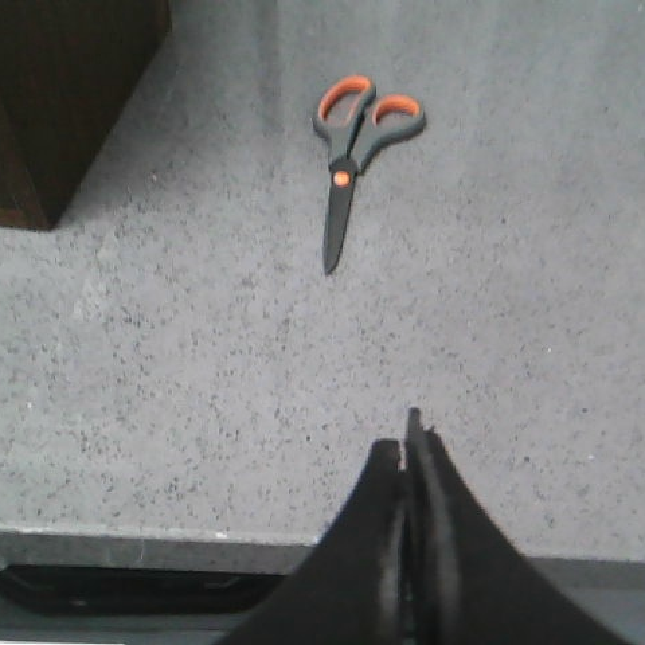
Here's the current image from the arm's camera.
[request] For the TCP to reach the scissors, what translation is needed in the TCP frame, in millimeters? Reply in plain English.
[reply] 31mm left, 21mm up and 375mm forward in the hand's frame.
